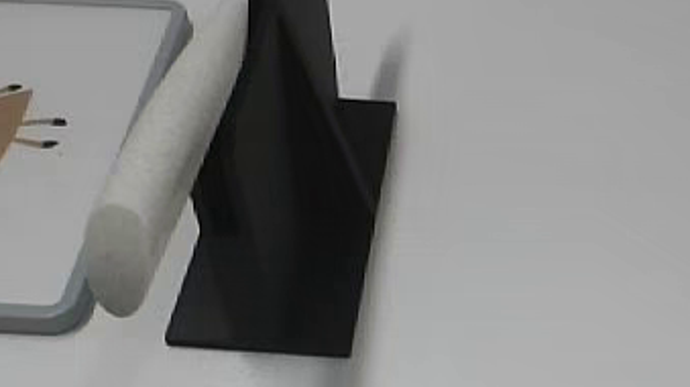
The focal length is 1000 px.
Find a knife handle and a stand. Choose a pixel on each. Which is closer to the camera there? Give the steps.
Knife handle: at (135, 212), depth ≈ 26.7 cm
Stand: at (290, 182), depth ≈ 41.9 cm
Compare the depths: 26.7 < 41.9
Closer: knife handle
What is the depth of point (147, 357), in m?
0.418
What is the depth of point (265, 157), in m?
0.378
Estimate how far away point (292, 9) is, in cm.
39.5
